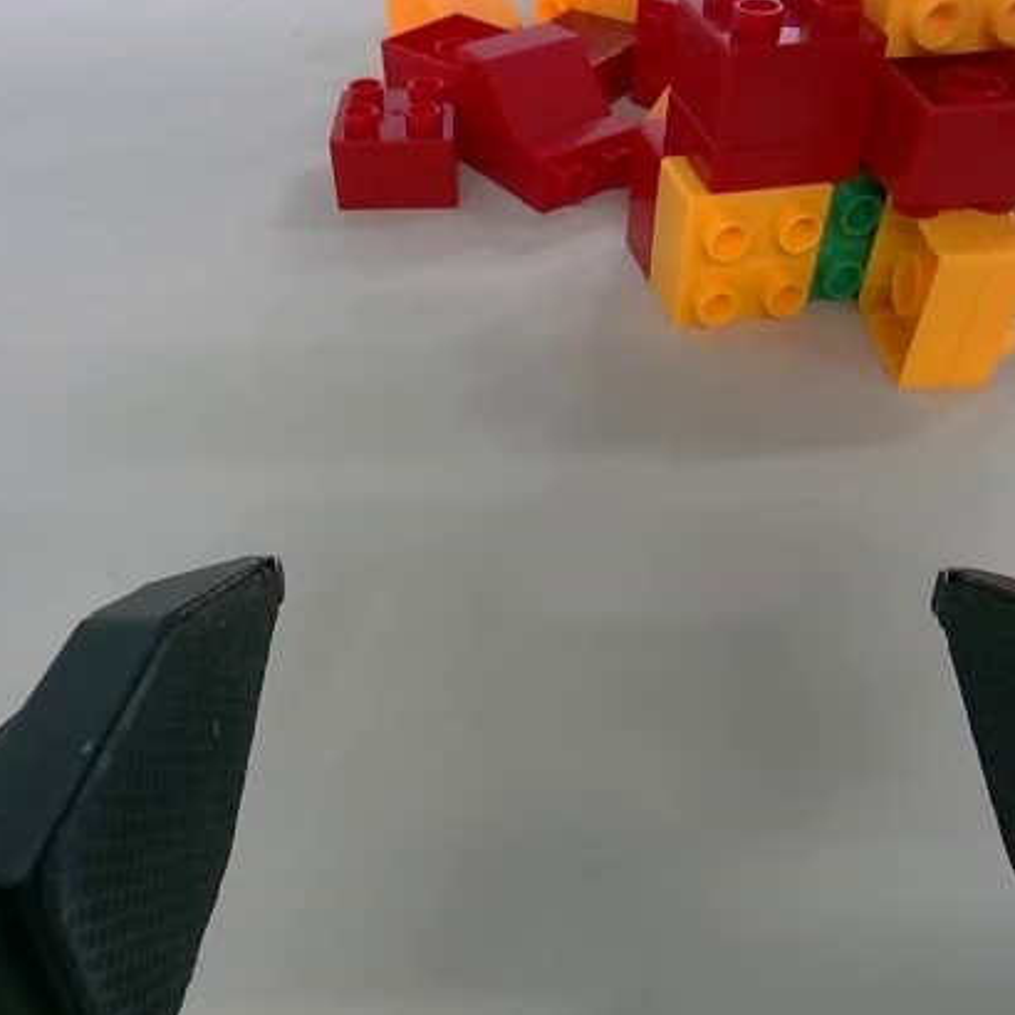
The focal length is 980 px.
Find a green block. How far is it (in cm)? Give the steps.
Position in the image: (852, 241)
Edge pixels: (835, 300), (863, 177)
Size in the image = sqrt((863 - 835)**2 + (300 - 177)**2) = 126 px
True size ~ 2.7 cm
Distance from the camera = focal length * true size / size in the image = 980 * 2.7 / 126 = 21.0 cm
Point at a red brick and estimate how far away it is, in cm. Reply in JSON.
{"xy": [771, 75], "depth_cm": 18.0}
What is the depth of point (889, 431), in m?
0.19
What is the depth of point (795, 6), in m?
0.18
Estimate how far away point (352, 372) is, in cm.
20.2
